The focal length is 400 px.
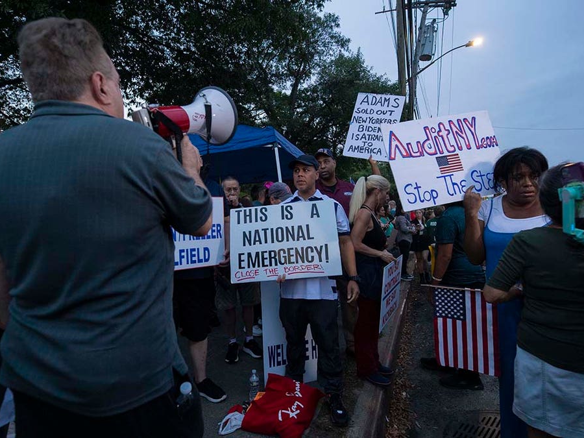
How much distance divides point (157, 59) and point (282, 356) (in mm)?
6563

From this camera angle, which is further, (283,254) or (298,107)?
(298,107)

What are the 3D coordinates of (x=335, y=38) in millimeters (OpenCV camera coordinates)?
(2265, -9499, 21005)

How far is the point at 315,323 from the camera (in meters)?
2.95

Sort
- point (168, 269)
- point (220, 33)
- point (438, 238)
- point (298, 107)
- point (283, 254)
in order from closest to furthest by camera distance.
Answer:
point (168, 269), point (283, 254), point (438, 238), point (220, 33), point (298, 107)

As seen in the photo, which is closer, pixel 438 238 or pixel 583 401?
pixel 583 401

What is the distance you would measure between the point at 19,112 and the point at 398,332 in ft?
35.2

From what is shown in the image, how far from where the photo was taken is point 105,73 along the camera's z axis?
115 cm

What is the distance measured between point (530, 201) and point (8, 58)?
391 inches

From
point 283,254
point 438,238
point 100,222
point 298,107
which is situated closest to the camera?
point 100,222

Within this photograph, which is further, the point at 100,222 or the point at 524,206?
the point at 524,206

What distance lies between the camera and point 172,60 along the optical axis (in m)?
7.82

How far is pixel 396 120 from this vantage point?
5827 mm

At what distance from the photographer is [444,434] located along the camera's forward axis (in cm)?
320

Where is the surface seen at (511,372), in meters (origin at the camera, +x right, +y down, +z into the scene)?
(1.39, 0.97, 2.56)

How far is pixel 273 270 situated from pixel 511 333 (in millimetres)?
1629

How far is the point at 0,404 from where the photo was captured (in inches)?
57.0

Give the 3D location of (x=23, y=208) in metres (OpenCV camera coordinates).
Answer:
(-0.66, -0.03, 0.96)

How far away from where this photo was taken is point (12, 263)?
1.02 meters

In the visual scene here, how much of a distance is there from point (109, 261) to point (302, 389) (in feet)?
7.14

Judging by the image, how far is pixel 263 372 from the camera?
3666 mm

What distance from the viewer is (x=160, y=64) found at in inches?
303

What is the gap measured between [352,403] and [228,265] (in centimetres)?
161
